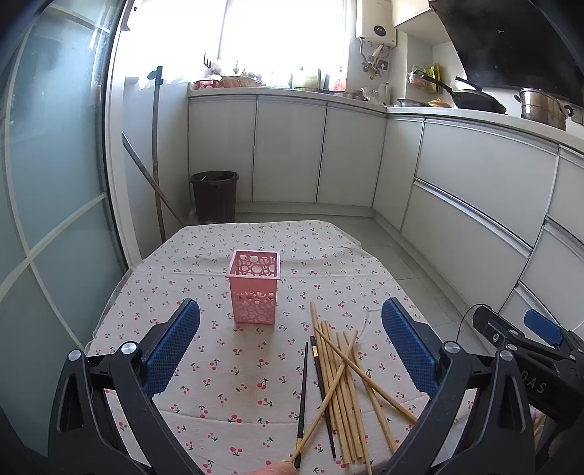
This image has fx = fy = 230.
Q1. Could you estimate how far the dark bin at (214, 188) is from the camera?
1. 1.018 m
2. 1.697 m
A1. 1

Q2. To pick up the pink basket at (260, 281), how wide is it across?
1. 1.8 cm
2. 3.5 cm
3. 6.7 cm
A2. 3

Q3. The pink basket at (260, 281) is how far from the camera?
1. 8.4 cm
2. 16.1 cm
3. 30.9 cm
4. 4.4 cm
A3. 3

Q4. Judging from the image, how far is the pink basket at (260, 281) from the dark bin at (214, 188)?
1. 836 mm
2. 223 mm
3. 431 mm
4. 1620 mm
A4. 1

